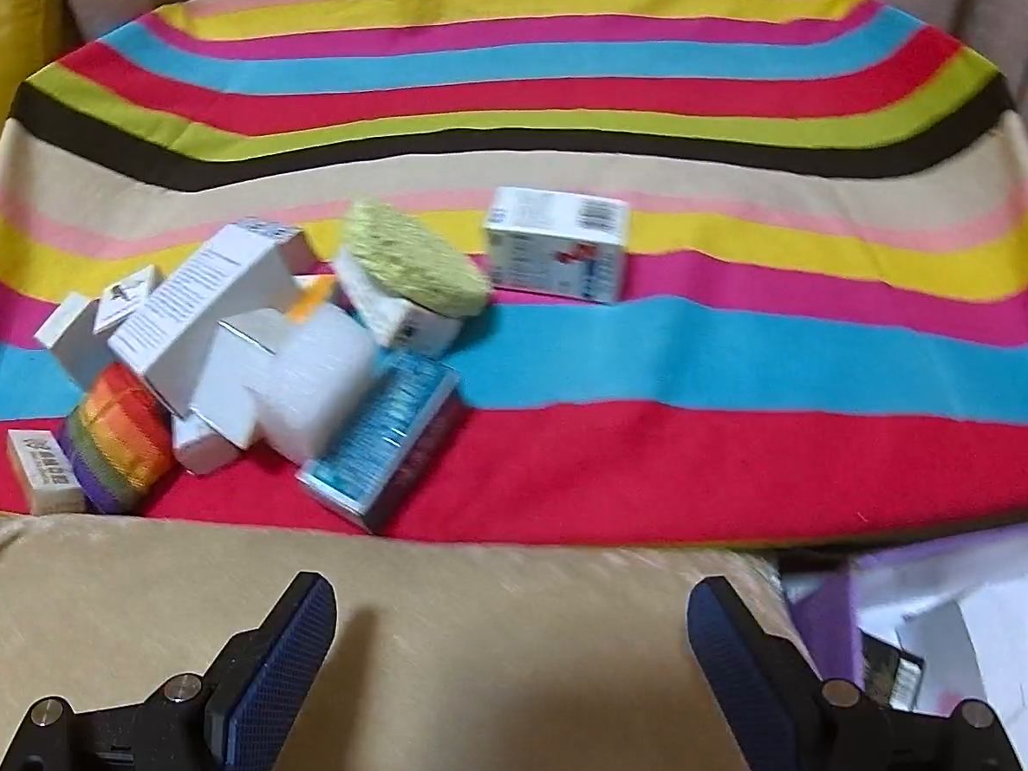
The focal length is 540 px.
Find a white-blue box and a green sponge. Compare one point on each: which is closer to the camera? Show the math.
White-blue box: pixel (557, 253), depth ≈ 24.4 cm
Green sponge: pixel (416, 255), depth ≈ 21.6 cm
Comparison: 21.6 < 24.4
Closer: green sponge
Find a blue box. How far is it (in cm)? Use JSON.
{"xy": [383, 448], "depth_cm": 19.2}
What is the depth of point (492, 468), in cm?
21.7
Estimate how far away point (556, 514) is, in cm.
20.6
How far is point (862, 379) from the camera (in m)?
0.237
